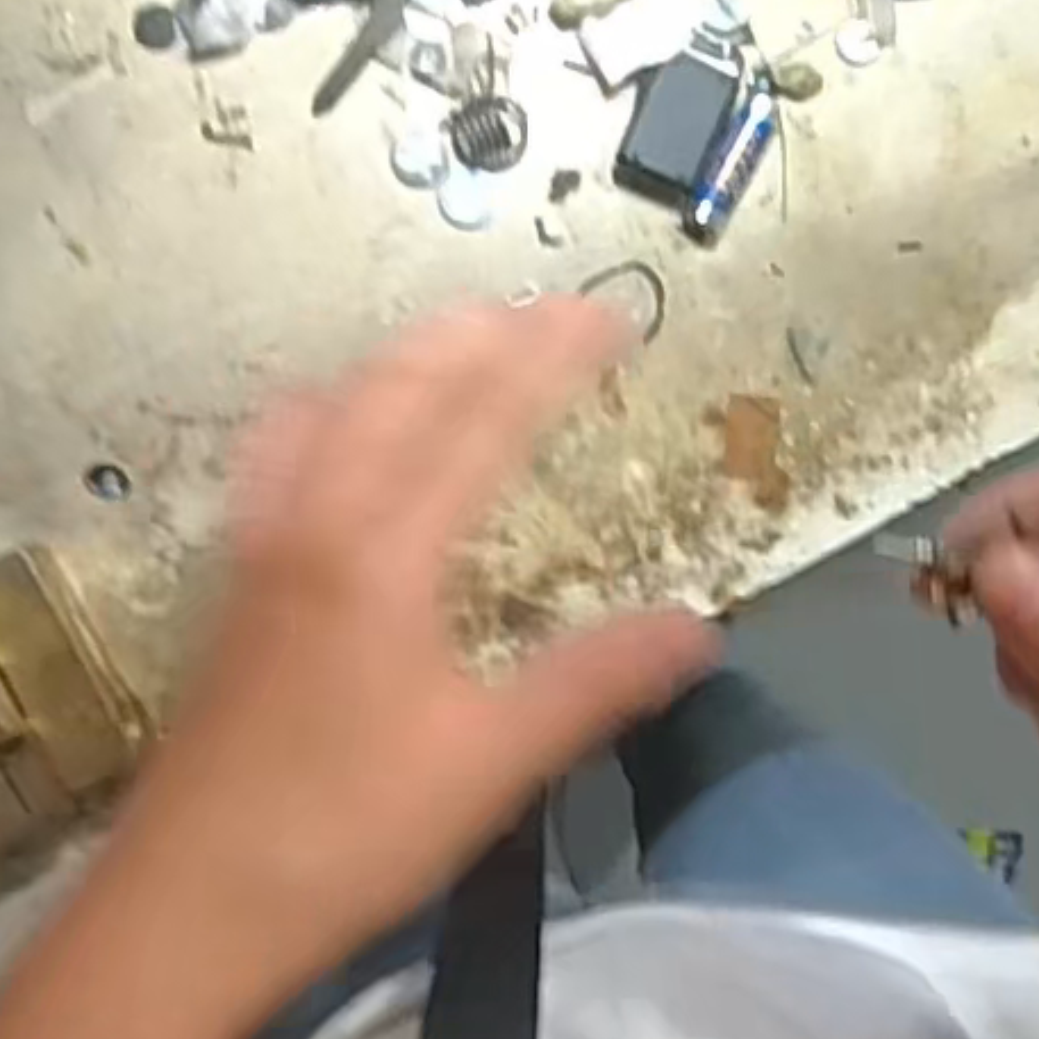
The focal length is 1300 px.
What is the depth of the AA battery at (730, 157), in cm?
45.3
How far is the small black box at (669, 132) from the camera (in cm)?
45.0
